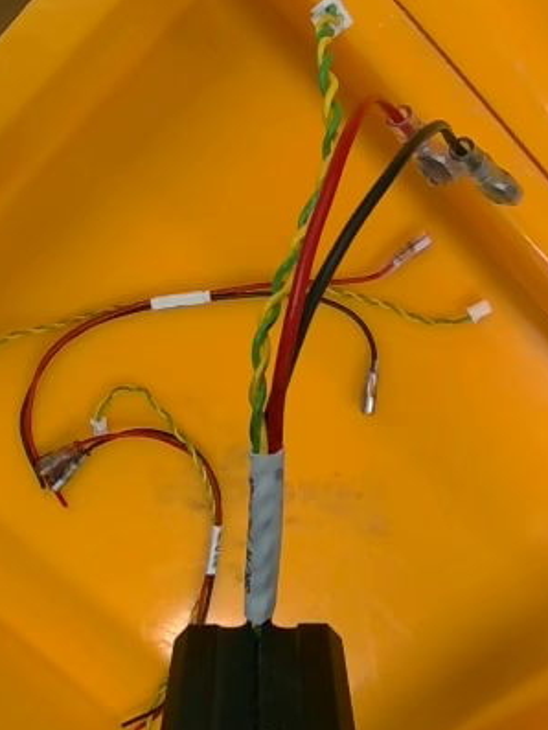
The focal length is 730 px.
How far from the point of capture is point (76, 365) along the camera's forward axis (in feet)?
0.933

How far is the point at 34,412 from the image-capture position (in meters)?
0.293

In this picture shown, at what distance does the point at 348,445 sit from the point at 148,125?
0.476ft

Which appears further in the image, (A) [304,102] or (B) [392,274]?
(B) [392,274]

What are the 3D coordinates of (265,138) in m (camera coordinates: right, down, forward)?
(-0.003, -0.080, 0.251)

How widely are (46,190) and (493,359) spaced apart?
179mm

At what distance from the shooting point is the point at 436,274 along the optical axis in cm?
26.8

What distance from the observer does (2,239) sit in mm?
267

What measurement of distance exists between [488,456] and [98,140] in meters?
0.193

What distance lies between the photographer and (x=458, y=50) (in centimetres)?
18.1

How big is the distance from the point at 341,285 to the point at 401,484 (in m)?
0.087

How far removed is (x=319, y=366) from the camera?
0.282 meters

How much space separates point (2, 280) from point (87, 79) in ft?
0.282

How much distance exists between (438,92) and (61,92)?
0.364 ft

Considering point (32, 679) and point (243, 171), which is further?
point (32, 679)

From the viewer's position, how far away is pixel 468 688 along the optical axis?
0.338m

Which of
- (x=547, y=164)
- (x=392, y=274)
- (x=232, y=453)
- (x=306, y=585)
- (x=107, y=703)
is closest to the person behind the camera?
(x=547, y=164)

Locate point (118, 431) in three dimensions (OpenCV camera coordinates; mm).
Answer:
(-62, 26, 293)

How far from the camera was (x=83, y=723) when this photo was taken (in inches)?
13.25

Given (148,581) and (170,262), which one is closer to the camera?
(170,262)

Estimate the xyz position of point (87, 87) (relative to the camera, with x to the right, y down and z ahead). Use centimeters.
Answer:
(-6.3, -9.4, 23.7)

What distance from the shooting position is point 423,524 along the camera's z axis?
12.11 inches

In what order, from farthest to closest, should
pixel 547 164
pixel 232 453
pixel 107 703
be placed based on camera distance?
pixel 107 703 → pixel 232 453 → pixel 547 164
